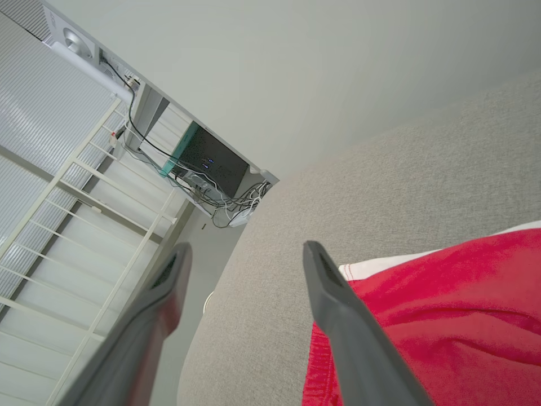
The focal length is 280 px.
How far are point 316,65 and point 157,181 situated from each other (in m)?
2.102

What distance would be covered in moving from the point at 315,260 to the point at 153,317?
56mm

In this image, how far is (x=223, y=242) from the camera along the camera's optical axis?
1.717m

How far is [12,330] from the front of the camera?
170.9cm

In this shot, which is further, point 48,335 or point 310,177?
point 48,335

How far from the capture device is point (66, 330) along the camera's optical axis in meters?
1.897

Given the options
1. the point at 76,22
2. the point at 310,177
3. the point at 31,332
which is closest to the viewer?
the point at 310,177

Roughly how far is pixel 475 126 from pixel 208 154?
1.766m

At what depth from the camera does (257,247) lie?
49.4 cm

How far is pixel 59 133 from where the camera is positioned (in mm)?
2040

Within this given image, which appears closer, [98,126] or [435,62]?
[435,62]

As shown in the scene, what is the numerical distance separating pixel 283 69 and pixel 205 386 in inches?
27.48

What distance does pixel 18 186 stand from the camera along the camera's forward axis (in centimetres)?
185.1

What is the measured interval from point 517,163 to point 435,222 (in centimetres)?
7.4

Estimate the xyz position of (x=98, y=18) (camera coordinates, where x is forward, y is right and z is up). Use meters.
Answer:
(0.780, -0.496, 0.533)

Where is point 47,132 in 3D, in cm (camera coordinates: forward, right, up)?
(199.8, -171.6, 54.8)

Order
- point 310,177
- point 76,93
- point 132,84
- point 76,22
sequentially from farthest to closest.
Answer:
point 76,93, point 132,84, point 76,22, point 310,177

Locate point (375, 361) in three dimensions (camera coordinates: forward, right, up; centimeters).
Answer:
(6.3, 2.4, -3.7)

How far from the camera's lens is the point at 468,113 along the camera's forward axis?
324mm

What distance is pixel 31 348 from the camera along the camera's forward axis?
175.7 centimetres

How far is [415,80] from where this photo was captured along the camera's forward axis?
61.6 cm

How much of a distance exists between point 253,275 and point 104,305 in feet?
7.213
